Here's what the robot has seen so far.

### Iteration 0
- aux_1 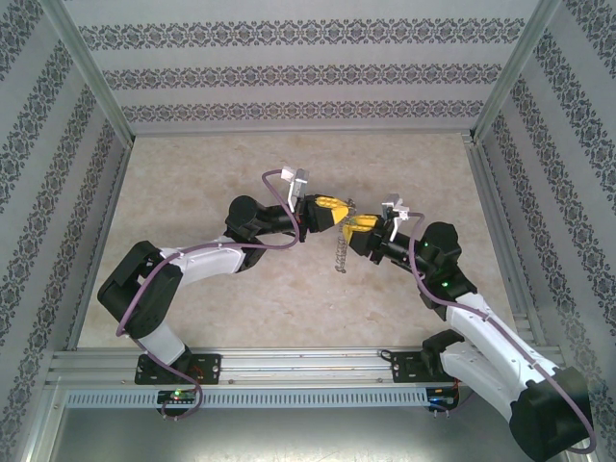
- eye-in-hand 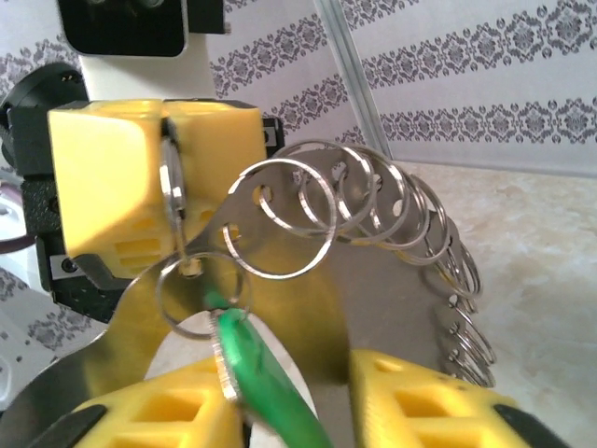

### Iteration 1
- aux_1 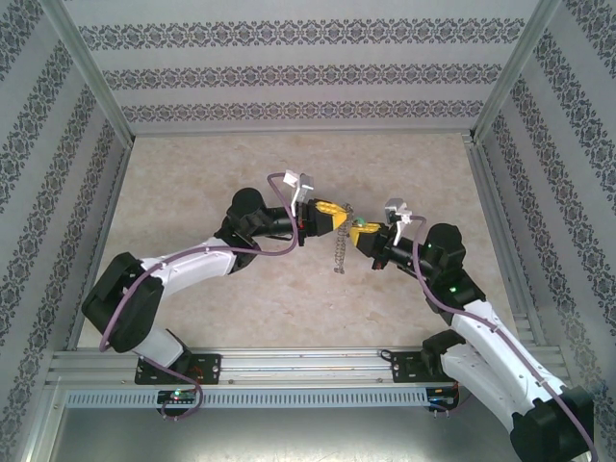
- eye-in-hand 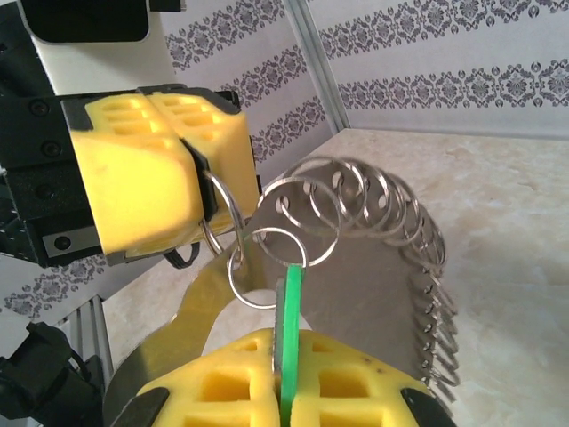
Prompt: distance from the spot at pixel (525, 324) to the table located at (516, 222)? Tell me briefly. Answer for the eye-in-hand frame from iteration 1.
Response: Around 14.9 cm, point to point.

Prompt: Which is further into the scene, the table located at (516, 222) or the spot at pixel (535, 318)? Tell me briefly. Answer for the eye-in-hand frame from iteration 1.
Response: That's the table located at (516, 222).

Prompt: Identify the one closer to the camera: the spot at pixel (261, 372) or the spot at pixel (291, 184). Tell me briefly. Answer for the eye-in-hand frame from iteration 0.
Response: The spot at pixel (261, 372), by the look of it.

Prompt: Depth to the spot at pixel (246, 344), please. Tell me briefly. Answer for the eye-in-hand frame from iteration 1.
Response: Roughly 8.2 cm.

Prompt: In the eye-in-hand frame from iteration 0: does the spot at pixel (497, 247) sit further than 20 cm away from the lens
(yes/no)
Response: Yes.

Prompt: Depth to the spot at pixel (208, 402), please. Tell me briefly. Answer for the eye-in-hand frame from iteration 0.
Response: Approximately 6.6 cm.

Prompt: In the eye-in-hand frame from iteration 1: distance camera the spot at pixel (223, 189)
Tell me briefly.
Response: The depth is 8.7 cm.

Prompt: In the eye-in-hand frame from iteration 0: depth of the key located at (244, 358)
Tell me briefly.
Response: Maybe 6.8 cm.

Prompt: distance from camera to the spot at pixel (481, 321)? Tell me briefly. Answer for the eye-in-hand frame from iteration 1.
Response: I'd estimate 34.4 cm.

